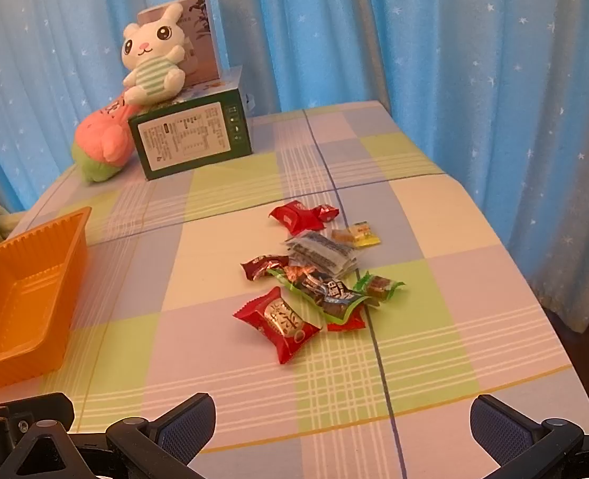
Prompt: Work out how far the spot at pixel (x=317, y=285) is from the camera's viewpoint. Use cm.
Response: 37.0 cm

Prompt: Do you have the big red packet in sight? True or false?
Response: true

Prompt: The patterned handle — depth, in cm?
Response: patterned handle not found

